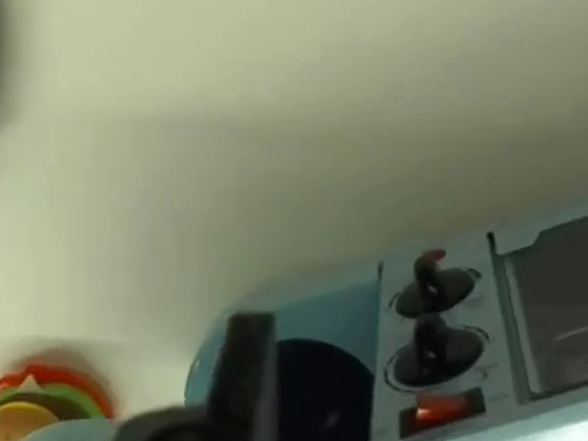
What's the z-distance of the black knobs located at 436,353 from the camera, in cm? 37.2 cm
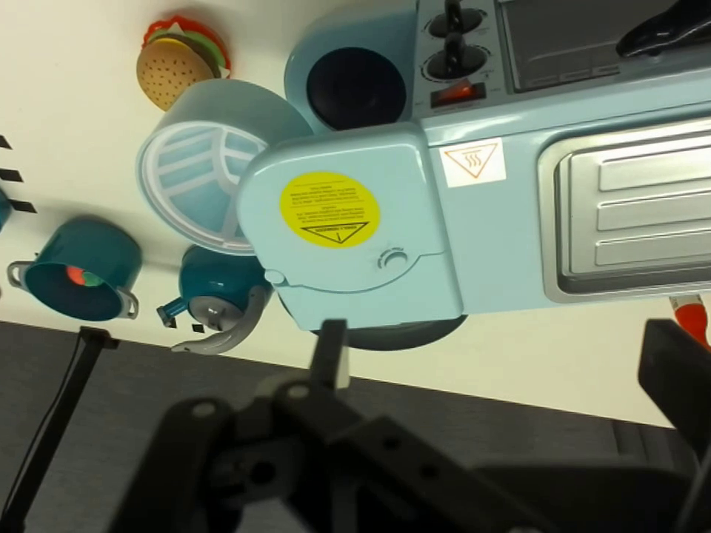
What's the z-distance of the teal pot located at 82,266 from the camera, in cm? 64.3 cm
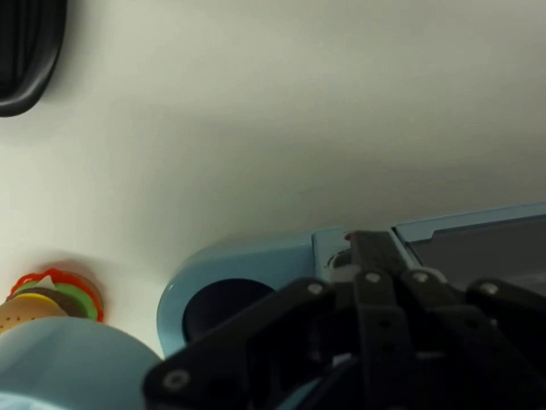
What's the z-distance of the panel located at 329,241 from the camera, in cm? 29.6 cm
